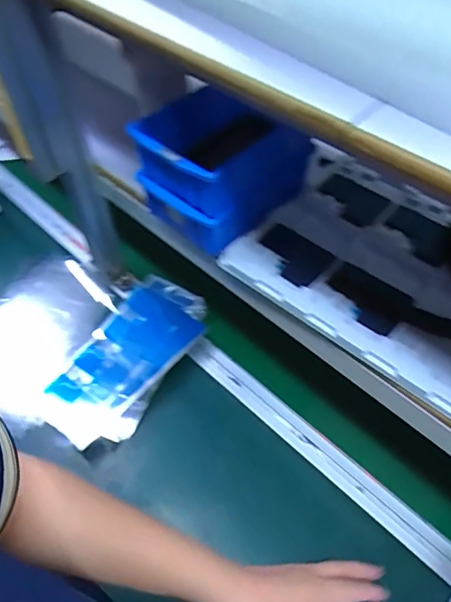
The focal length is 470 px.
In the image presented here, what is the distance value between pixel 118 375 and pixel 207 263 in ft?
0.78

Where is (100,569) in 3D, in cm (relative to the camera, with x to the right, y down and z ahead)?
(-9.9, 21.1, 37.2)

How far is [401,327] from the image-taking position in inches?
19.26

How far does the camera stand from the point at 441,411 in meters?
0.44

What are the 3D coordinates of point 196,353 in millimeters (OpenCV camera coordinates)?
(-45, 81, 726)

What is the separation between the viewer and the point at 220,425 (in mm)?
690

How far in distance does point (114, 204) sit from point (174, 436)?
0.35 m

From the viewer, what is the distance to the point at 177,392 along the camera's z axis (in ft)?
2.29

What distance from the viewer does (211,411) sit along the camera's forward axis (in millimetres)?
696

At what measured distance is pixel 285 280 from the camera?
527 mm

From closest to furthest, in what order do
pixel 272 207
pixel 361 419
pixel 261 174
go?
pixel 261 174 < pixel 272 207 < pixel 361 419

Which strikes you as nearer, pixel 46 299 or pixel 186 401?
pixel 186 401

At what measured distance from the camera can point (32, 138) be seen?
735 millimetres

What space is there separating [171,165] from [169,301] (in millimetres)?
301

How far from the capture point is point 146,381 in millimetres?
686

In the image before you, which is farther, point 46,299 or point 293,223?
point 46,299

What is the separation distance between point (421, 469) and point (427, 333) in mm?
364

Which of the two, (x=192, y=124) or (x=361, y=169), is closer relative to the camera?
(x=192, y=124)

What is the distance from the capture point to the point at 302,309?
50.4cm

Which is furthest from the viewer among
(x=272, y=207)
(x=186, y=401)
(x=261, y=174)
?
(x=186, y=401)

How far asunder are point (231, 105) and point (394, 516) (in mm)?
565

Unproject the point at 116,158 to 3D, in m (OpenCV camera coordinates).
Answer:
(-0.175, -0.231, 0.764)

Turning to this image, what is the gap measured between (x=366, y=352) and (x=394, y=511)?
26.8cm
